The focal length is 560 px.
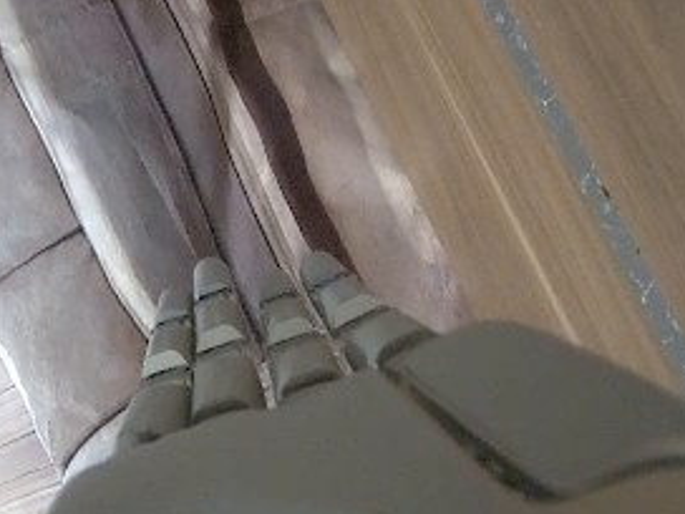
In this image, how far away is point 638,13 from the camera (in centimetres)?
24.7

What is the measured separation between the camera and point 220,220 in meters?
0.560

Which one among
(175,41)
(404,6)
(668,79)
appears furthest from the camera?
(175,41)

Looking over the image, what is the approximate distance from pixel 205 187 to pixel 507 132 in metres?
0.288

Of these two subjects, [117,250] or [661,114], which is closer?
[661,114]

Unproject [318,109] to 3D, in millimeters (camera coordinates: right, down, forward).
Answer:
(-28, -132, 576)

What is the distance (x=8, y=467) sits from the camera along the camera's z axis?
52.5 cm

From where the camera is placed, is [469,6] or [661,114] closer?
[661,114]

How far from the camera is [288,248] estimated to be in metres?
0.580

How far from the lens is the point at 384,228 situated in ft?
1.958

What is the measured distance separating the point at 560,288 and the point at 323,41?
320 millimetres

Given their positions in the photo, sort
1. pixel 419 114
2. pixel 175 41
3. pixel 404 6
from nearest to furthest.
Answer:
pixel 404 6 < pixel 419 114 < pixel 175 41

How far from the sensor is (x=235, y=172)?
1.858 ft

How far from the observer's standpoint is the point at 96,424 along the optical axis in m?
0.504

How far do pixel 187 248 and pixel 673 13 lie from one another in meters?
0.402

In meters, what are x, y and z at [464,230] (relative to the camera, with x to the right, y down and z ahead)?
(0.088, -0.018, 0.500)

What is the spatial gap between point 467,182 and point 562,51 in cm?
16.4

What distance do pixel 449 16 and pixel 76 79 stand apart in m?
0.337

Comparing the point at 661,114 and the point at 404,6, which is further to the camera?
the point at 404,6

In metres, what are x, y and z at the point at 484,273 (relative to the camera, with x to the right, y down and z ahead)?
(0.103, 0.013, 0.503)

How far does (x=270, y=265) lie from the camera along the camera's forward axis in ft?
1.895

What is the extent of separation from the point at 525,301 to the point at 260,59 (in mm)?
311

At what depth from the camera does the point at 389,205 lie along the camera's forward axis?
0.595 m
